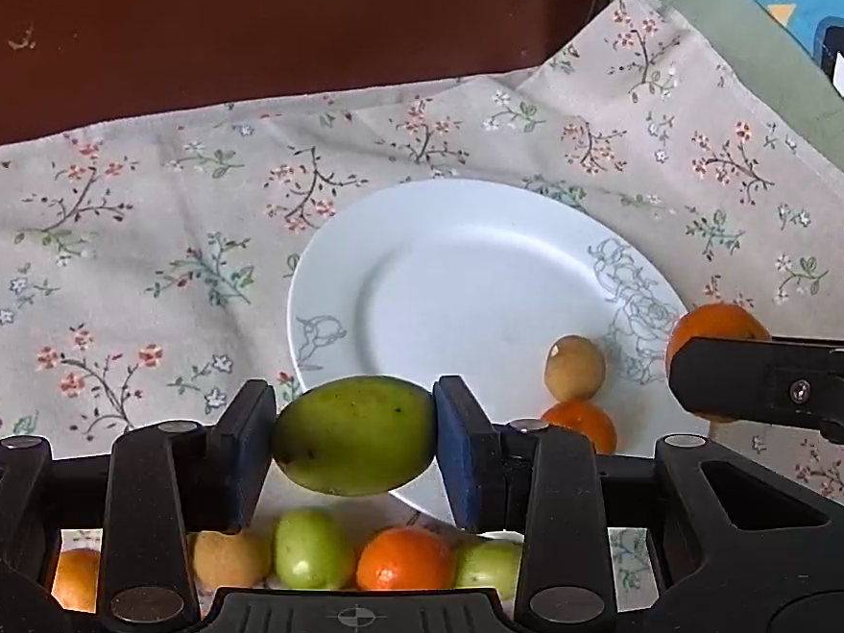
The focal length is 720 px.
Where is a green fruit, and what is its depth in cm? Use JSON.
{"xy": [354, 437], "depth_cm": 13.8}
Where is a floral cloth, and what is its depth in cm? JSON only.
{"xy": [87, 285], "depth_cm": 31.3}
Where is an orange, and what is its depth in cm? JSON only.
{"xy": [402, 558], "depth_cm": 22.0}
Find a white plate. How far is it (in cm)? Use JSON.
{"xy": [429, 280], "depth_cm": 34.8}
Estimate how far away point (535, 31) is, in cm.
47.0
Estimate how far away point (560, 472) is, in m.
0.089
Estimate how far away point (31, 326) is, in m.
0.294
